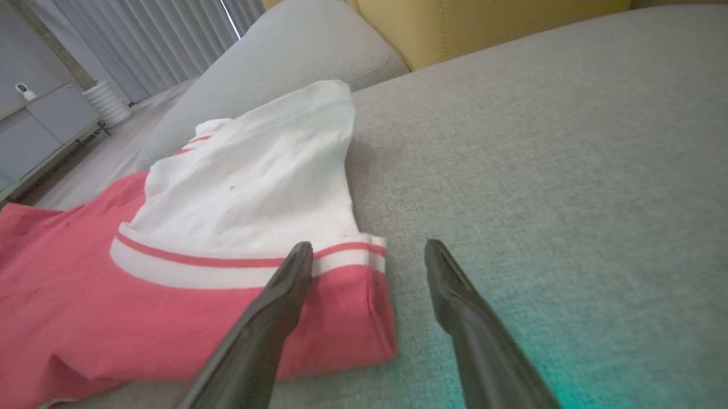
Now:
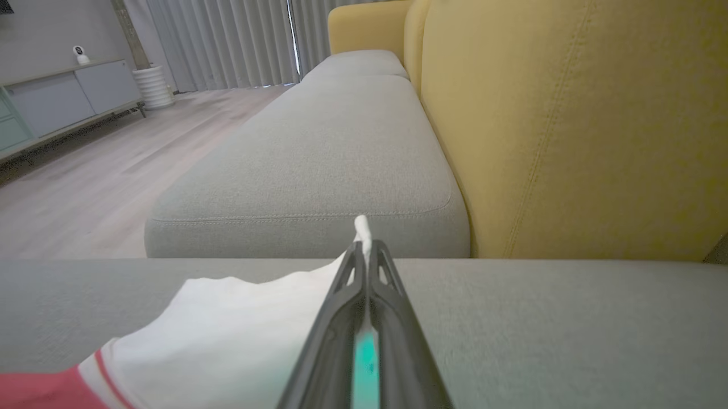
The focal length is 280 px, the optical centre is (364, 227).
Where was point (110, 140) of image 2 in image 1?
[85, 164]
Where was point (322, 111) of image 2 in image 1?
[264, 42]
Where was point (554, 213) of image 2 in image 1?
[466, 22]
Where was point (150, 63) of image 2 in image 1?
[95, 81]
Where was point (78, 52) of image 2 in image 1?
[22, 89]
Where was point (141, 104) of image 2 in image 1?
[102, 124]
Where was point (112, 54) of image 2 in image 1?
[56, 83]
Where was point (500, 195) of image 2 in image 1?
[423, 30]
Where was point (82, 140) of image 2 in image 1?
[60, 173]
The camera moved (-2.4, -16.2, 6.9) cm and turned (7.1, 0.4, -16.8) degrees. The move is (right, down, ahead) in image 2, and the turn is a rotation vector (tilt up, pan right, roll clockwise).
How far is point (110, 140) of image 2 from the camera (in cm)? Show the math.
Match in image 1: (85, 164)
Lens distortion: too large to triangulate
Depth: about 205.2 cm
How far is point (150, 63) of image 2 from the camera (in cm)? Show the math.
Match in image 1: (95, 81)
Lens distortion: too large to triangulate
Depth: about 274.1 cm
